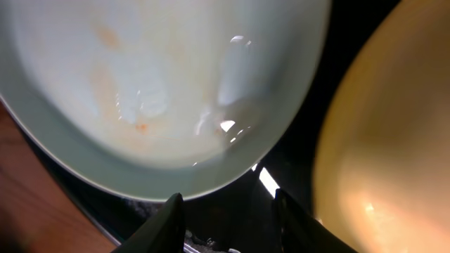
the smeared mint plate at [155, 83] separation from fingertips ... 7 centimeters.
